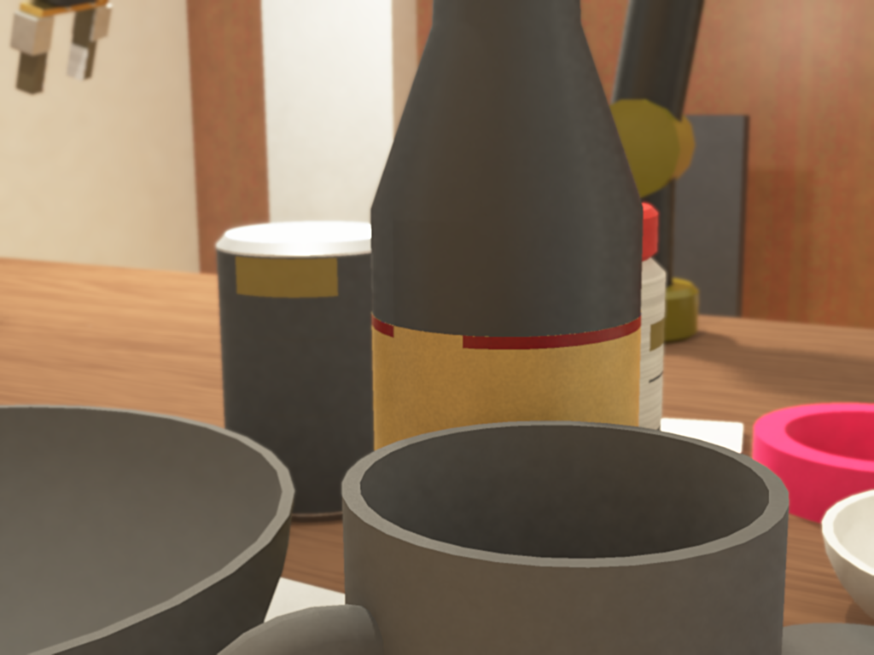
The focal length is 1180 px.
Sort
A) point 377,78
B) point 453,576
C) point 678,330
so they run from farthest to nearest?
1. point 377,78
2. point 678,330
3. point 453,576

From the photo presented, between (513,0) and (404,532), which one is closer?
(404,532)

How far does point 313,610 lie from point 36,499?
21.9 cm

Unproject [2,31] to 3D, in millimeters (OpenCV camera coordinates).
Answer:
(-1246, -852, 3402)

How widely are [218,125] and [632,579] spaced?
4.257 metres

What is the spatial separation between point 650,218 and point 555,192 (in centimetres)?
11.6

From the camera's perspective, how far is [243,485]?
32.9cm

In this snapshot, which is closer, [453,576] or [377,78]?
[453,576]

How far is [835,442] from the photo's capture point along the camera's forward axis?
1.727ft

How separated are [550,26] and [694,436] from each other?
350mm

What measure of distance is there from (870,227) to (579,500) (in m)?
3.514

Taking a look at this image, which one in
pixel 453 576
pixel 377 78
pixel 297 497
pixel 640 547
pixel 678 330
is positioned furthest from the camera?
pixel 377 78

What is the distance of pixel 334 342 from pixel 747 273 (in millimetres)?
3367

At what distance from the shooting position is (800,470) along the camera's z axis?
0.460 metres

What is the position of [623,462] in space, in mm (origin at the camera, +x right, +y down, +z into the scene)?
(36, 26, 226)

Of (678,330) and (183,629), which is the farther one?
(678,330)

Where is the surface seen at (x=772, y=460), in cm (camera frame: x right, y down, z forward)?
(13.4, 5.3, 47.4)

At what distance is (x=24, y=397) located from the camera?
2.161 ft

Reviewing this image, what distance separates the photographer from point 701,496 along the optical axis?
8.51 inches

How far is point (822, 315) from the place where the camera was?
141.60 inches

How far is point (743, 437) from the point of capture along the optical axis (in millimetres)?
568

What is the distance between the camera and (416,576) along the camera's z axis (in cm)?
17.0

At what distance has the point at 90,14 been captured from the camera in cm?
93.2
